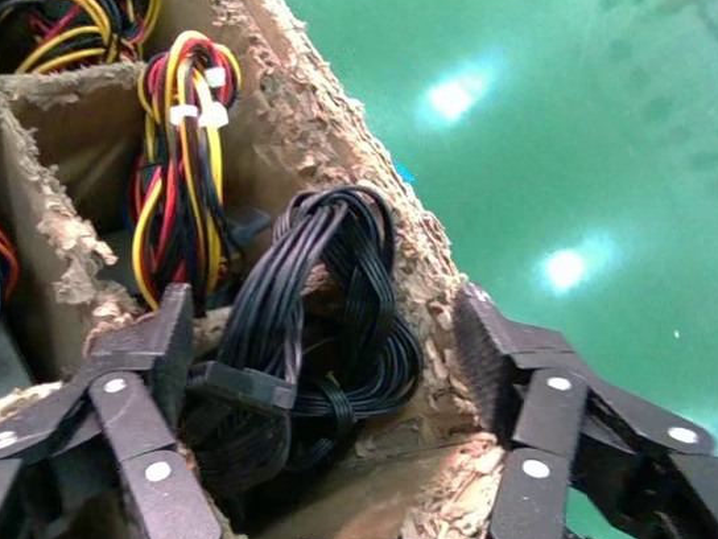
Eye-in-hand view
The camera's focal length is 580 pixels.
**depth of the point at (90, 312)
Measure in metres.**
Approximately 0.158 metres

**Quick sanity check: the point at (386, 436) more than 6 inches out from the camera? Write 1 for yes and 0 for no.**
1

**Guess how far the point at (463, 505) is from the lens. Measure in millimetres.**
Approximately 176 millimetres

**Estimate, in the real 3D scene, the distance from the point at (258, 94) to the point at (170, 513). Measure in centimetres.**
Approximately 17.5 centimetres

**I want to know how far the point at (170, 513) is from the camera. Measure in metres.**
Approximately 0.077 metres

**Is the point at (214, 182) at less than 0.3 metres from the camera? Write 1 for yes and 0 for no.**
1

